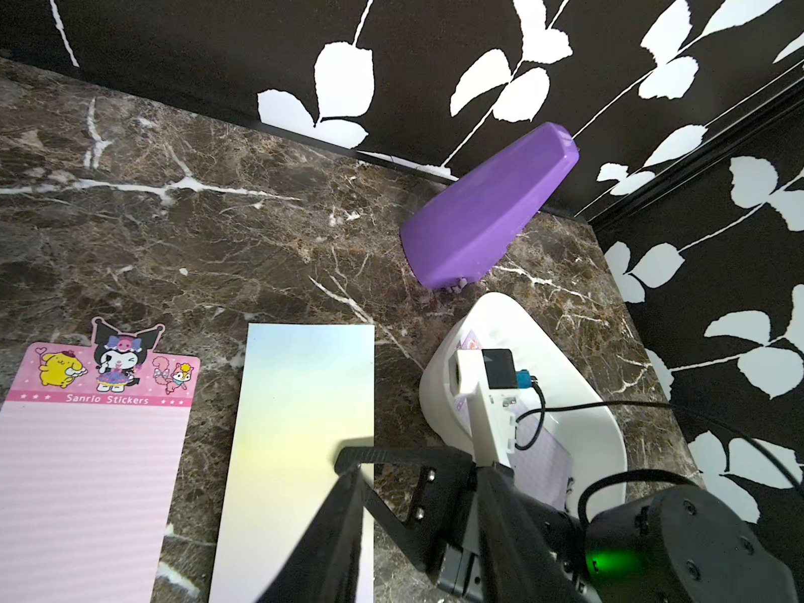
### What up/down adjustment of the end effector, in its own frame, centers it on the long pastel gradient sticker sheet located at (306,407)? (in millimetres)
83 millimetres down

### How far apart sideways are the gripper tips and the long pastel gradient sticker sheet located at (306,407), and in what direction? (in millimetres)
73 millimetres left

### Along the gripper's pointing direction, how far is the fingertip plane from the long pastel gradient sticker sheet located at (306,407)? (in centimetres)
about 11.2 centimetres

